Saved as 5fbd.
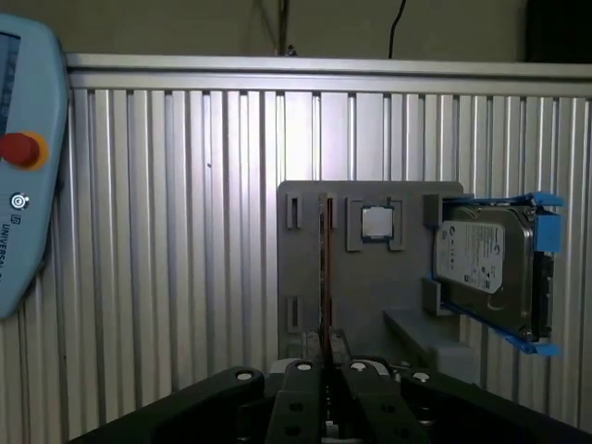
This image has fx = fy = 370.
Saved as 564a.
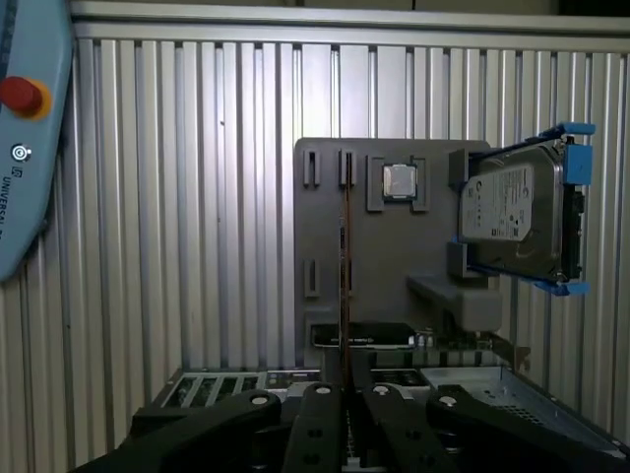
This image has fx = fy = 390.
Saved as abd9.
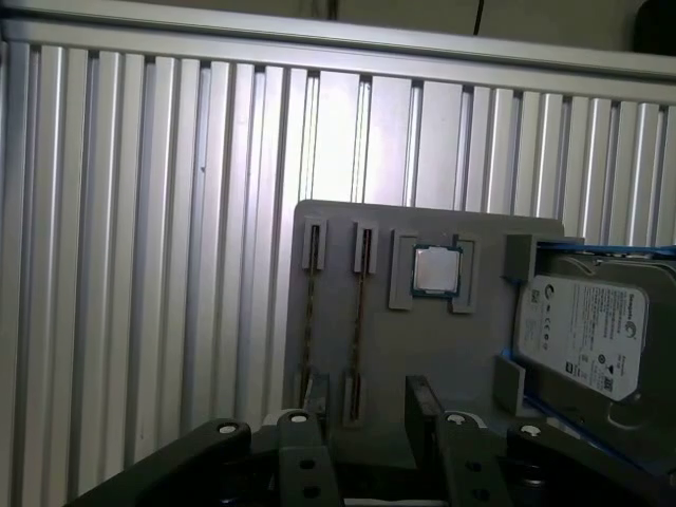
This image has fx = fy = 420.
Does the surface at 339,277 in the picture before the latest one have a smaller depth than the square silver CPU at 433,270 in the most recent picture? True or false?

false

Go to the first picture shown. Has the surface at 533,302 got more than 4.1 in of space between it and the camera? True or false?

true

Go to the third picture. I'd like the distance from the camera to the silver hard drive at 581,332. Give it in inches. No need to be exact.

~9 in

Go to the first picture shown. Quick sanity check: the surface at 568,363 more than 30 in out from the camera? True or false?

false

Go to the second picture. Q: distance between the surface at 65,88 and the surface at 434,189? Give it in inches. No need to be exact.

~15 in

